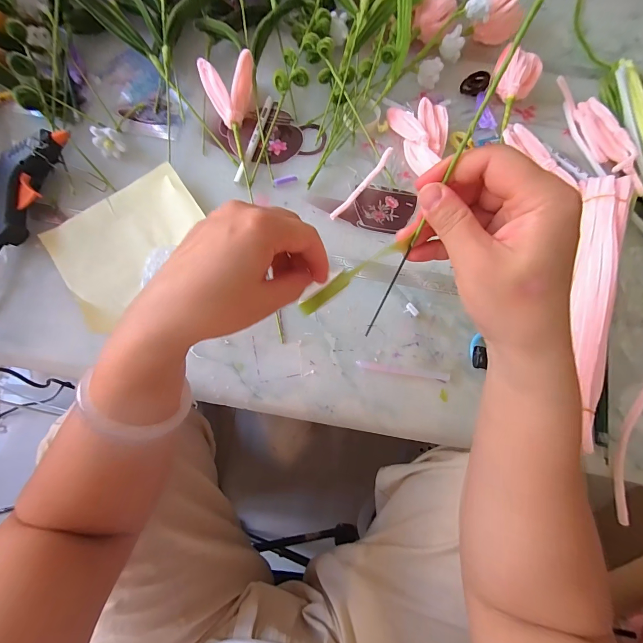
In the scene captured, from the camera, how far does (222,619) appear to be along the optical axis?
37.2cm

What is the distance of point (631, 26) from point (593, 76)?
158 mm

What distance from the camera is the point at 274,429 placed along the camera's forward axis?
0.731 m

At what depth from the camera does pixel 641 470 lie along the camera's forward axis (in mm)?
329

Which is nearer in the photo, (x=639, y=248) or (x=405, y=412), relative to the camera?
(x=405, y=412)

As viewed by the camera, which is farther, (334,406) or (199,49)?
(199,49)

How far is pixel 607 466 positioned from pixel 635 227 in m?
0.284

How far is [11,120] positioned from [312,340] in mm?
500

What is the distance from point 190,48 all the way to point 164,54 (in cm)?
4.3

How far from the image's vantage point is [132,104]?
429 mm

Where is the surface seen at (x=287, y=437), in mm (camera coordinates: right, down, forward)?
(-76, 259, 730)

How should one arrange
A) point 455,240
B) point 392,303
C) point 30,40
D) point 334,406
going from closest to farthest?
point 455,240 < point 334,406 < point 392,303 < point 30,40

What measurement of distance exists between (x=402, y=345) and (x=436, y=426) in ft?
0.292

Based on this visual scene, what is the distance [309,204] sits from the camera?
401 millimetres

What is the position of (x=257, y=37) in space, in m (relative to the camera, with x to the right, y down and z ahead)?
(-0.082, -0.362, 0.415)

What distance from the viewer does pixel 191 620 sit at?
34.7 cm

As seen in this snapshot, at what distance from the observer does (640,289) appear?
365mm

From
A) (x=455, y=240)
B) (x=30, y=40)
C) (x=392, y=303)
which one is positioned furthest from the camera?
(x=30, y=40)

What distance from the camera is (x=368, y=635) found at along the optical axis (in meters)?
0.360

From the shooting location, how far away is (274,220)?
0.188 m

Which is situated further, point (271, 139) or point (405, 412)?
point (271, 139)

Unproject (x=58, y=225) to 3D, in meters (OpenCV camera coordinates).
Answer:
(-0.302, -0.111, 0.375)

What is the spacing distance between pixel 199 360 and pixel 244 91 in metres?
0.336
